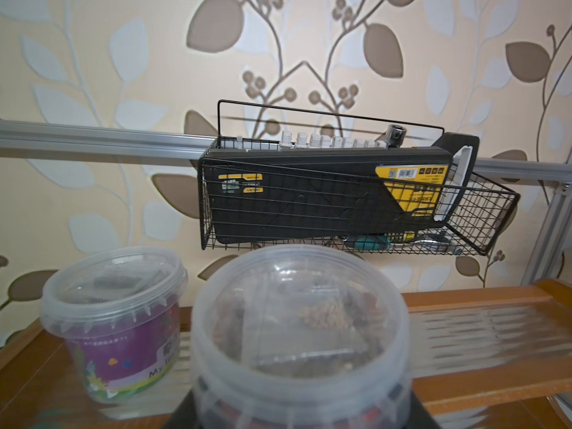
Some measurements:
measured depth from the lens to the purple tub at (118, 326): 12.0 cm
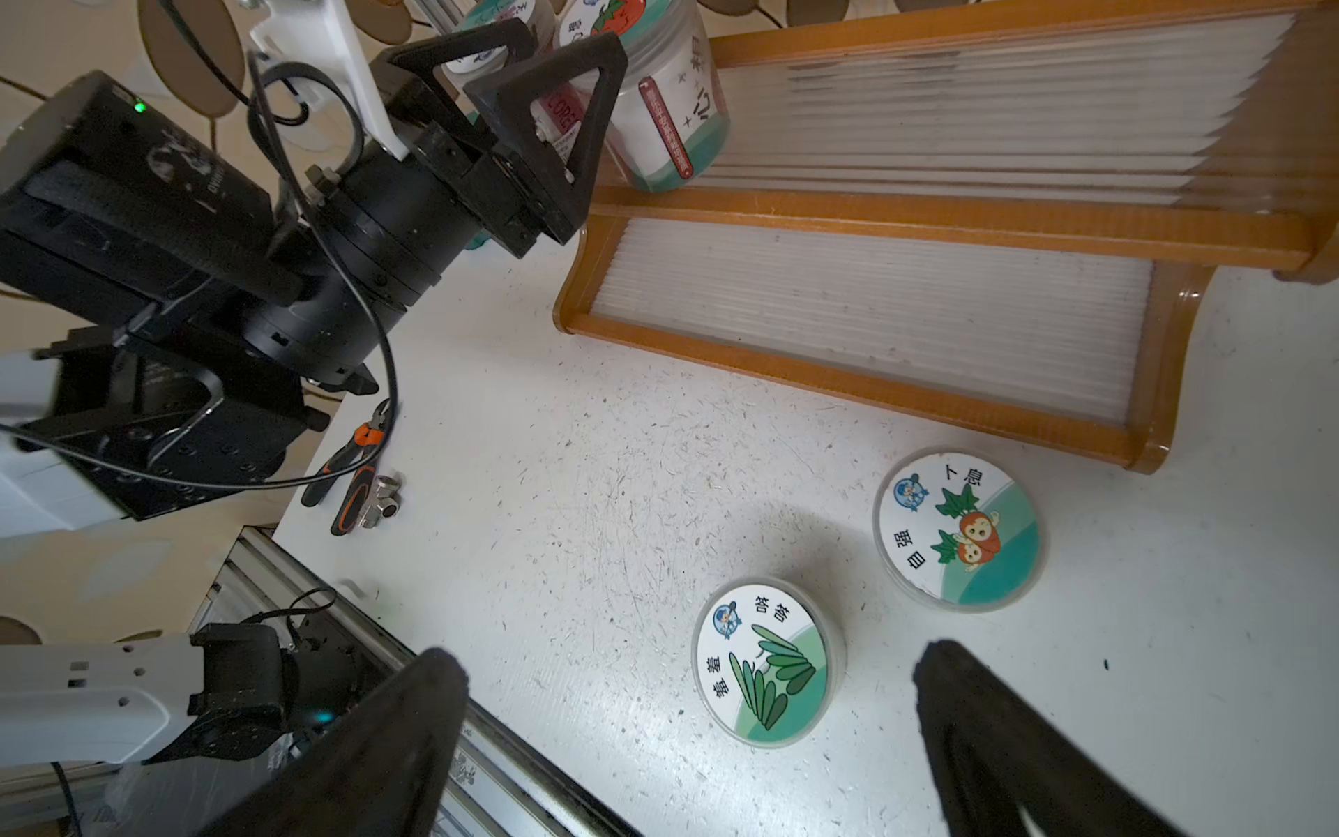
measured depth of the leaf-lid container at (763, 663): 26.5 cm
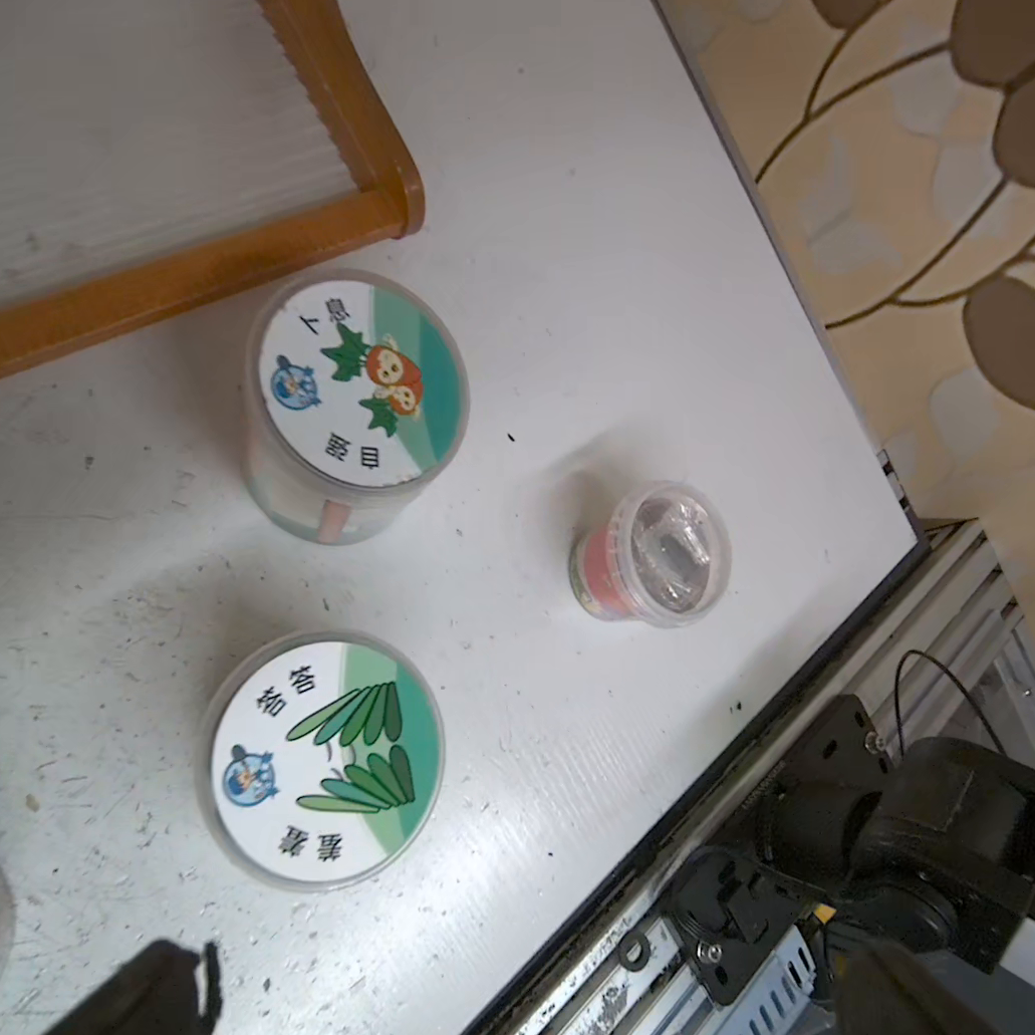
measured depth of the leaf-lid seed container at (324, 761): 22.7 cm
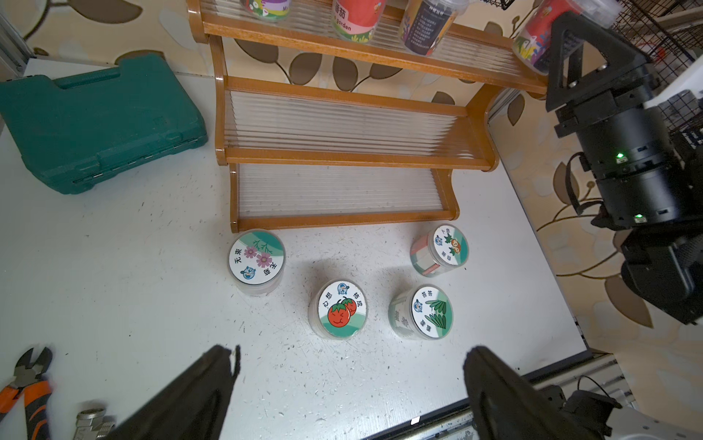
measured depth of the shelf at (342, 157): 37.7 cm
